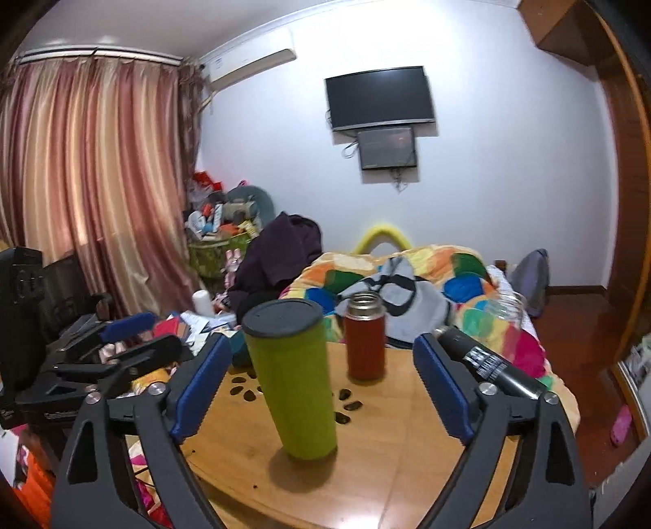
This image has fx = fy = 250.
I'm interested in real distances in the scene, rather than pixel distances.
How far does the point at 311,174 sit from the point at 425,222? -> approximately 0.94 m
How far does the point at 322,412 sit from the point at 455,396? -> approximately 0.15 m
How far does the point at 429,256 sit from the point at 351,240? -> approximately 0.98 m
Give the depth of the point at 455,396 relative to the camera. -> approximately 0.08 m
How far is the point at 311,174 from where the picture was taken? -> approximately 1.85 m
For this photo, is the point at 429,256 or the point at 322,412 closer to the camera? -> the point at 322,412
